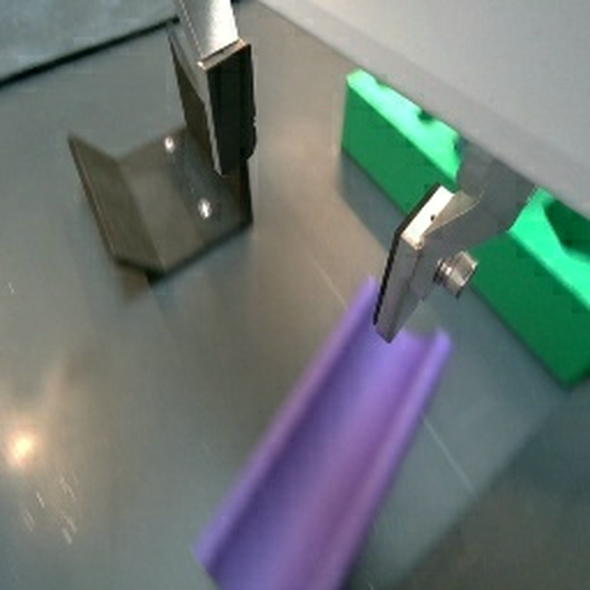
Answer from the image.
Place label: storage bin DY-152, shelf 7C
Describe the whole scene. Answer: Two metal gripper fingers reach in from the top and right over a smooth grey surface. A purple channel-shaped piece lies near the bottom, a dark angled bracket with bright spots is at the upper left, and a green block with cutouts is on the right. A light reflects off the surface at the lower left.
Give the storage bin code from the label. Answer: DY-152
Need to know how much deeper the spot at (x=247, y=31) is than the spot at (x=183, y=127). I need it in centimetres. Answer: About 10.0 cm
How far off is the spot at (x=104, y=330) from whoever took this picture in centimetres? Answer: About 25.2 cm
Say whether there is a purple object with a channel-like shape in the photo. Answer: Yes, there is.
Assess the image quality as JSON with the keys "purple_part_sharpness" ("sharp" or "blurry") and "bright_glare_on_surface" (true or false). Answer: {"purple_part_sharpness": "blurry", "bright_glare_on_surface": true}
